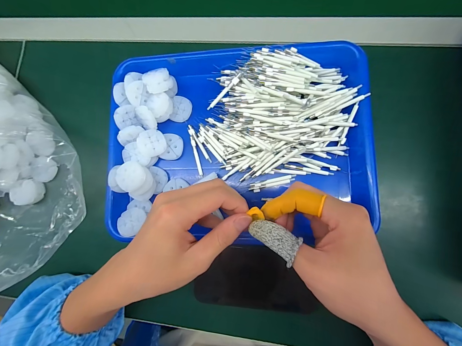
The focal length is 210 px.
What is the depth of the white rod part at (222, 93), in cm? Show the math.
Edge pixels: (241, 73), (207, 109)
Physical span ≈ 6.2 cm
Apparent span = √((241 − 207)² + (109 − 73)²) = 50 px
Distance from the camera = focal length × physical span / apparent span = 210 × 6.2 / 50 = 26.0 cm
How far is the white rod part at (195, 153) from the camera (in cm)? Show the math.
Edge pixels: (190, 129), (202, 177)
Physical span ≈ 6.5 cm
Apparent span = √((202 − 190)² + (177 − 129)²) = 49 px
Distance from the camera = focal length × physical span / apparent span = 210 × 6.5 / 49 = 27.9 cm
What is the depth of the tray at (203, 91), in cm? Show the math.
Edge pixels: (109, 141), (374, 141)
Physical span ≈ 33.6 cm
Apparent span = 374 − 109 = 265 px
Distance from the camera = focal length × physical span / apparent span = 210 × 33.6 / 265 = 26.6 cm
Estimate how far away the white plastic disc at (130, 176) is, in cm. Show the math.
Edge pixels: (130, 161), (130, 191)
Physical span ≈ 3.8 cm
Apparent span = 191 − 161 = 30 px
Distance from the camera = focal length × physical span / apparent span = 210 × 3.8 / 30 = 26.6 cm
